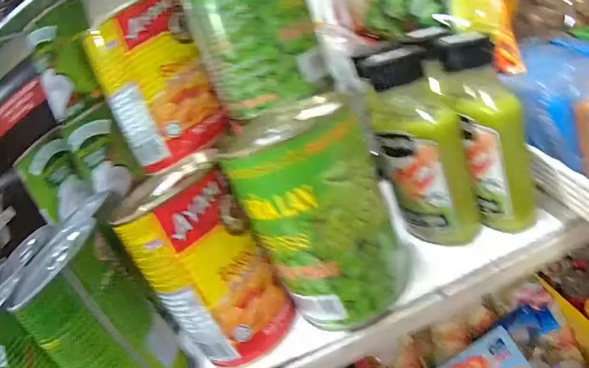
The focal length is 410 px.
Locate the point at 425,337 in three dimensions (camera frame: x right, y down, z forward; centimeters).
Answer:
(17.5, 20.9, 50.7)

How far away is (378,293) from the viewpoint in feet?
0.707

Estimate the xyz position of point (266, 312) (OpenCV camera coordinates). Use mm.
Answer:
(-18, 72, 227)

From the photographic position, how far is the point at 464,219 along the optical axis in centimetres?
23.8

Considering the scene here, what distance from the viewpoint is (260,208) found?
0.201 metres

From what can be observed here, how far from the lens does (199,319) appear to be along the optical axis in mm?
216

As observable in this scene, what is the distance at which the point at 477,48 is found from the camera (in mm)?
212

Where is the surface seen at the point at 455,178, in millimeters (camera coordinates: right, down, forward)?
(94, -5, 227)

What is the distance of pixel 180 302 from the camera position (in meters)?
0.216

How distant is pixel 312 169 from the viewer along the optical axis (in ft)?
0.619

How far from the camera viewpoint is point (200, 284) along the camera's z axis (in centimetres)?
20.8

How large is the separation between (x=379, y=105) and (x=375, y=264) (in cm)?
9.3

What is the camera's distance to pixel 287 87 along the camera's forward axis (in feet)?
0.807
